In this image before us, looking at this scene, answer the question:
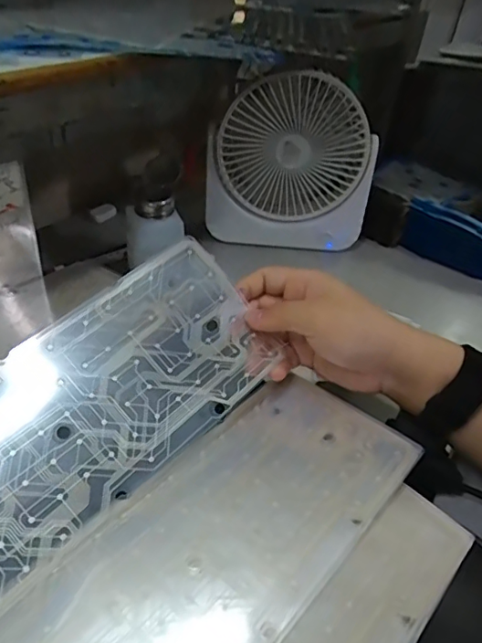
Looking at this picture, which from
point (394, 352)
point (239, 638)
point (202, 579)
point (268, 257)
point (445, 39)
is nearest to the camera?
point (239, 638)

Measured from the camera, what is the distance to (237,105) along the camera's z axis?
1.789 ft

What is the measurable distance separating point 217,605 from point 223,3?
0.778 meters

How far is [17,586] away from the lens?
0.274 m

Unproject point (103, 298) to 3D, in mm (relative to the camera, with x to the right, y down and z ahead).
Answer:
(-97, -16, 364)

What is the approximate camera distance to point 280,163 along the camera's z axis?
0.586 metres

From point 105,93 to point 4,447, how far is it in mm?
235

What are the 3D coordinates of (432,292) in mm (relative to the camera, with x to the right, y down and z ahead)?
(231, -35, 623)

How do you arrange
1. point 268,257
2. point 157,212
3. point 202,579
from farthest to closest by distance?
point 268,257 → point 157,212 → point 202,579

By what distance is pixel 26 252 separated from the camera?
0.462 m

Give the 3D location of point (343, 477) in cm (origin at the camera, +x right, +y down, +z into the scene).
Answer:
(6.9, 10.4, 34.5)

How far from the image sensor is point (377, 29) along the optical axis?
1.953 ft

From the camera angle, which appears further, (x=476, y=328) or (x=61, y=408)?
(x=476, y=328)

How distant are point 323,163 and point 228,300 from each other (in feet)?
0.916

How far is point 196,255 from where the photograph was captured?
396mm

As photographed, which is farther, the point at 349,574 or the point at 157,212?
the point at 157,212

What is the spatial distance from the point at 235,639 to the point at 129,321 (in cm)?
20.6

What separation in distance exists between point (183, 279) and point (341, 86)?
0.286 metres

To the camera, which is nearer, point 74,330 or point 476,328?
point 74,330

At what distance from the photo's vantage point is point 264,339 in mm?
394

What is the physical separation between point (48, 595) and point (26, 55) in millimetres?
305

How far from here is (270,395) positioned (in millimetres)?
399

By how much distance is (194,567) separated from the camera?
29.8 centimetres
